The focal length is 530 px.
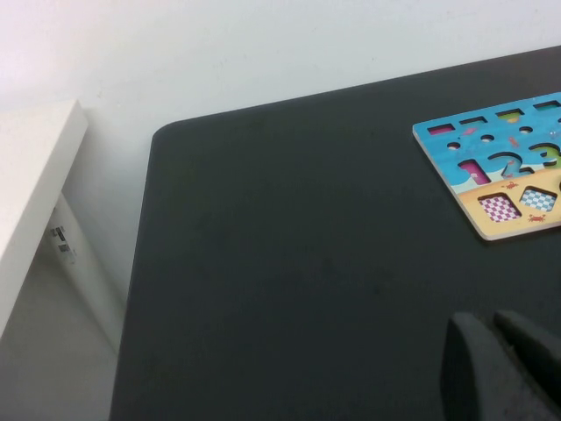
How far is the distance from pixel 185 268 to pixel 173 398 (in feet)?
0.424

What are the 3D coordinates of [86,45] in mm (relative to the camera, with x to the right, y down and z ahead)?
(-230, -200, 630)

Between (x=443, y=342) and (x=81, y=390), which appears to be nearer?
(x=443, y=342)

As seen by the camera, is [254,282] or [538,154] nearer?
[254,282]

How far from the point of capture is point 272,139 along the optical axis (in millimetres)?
624

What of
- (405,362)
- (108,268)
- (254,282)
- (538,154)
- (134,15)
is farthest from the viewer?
(108,268)

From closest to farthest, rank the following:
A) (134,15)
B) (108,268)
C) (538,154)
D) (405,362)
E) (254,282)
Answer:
(405,362)
(254,282)
(538,154)
(134,15)
(108,268)

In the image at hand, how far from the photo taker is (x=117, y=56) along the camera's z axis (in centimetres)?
64.1

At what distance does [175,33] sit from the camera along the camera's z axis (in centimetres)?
63.1

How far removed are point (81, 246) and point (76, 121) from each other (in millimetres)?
176

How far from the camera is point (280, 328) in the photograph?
405 millimetres

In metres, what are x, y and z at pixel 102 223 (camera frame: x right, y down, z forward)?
(-0.264, 0.011, 0.789)

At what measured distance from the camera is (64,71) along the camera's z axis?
2.121ft

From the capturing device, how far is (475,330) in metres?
0.103

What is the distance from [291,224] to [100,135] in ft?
1.118

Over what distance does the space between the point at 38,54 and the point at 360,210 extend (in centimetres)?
42.6

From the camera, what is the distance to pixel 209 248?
0.490m

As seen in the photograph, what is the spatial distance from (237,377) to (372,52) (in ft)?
1.500

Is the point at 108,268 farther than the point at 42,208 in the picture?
Yes

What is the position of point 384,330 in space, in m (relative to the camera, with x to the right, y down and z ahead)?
(0.074, 0.083, 0.388)

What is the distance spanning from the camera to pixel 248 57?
0.658 m

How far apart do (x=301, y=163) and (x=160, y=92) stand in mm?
225

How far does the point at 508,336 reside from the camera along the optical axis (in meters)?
0.100
